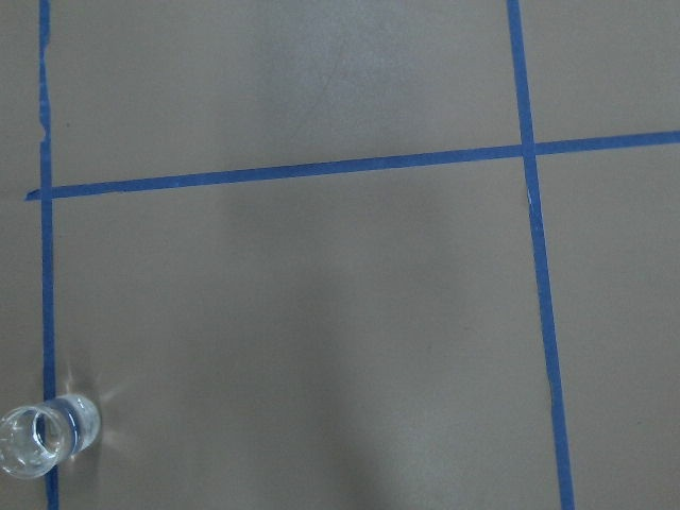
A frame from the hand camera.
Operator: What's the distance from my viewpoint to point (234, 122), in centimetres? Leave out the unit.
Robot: 41
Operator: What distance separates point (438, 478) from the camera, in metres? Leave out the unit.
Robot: 0.38
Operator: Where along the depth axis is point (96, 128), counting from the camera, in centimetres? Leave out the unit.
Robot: 42
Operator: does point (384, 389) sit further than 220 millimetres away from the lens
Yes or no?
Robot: Yes
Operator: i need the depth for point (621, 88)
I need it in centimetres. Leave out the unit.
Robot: 40
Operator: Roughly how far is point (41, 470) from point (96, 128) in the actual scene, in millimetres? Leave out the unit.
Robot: 270
